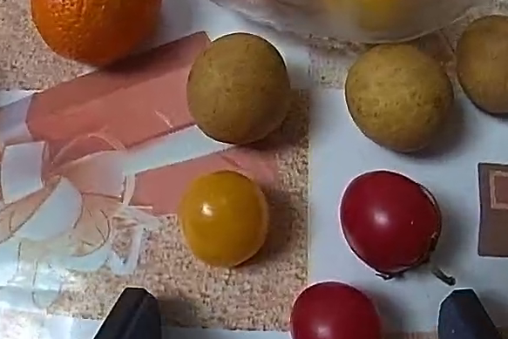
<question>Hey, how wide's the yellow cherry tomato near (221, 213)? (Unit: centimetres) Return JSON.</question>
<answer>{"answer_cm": 2.0}</answer>
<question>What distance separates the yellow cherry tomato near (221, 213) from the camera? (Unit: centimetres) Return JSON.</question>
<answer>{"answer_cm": 11.4}</answer>
